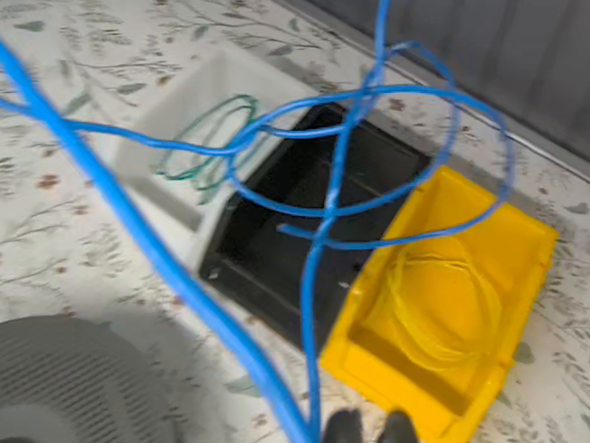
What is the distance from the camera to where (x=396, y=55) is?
0.712m

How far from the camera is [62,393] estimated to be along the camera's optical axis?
0.443 m

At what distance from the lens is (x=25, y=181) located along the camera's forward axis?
604 mm

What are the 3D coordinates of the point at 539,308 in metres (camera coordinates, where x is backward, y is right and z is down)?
(-0.546, 0.222, 0.072)

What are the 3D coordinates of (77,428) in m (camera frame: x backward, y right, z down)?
(-0.434, -0.133, 0.116)

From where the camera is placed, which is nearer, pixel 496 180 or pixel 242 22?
pixel 496 180

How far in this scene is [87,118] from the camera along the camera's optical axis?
2.101 feet

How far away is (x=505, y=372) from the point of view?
0.441 meters

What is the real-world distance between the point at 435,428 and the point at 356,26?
47.1cm

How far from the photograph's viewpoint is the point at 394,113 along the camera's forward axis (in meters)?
0.655

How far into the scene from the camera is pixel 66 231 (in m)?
0.579

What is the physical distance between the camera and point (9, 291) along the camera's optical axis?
551mm

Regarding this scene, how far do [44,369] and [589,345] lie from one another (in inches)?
16.92

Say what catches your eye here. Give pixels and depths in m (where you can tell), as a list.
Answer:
- yellow bin [524, 291]: 0.469 m
- blue wire [84, 158]

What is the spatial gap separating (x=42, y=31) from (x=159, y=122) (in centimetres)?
23.8

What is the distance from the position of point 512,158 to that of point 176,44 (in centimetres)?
39.7

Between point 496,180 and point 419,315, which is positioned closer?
point 419,315

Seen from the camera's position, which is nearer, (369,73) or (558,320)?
(558,320)
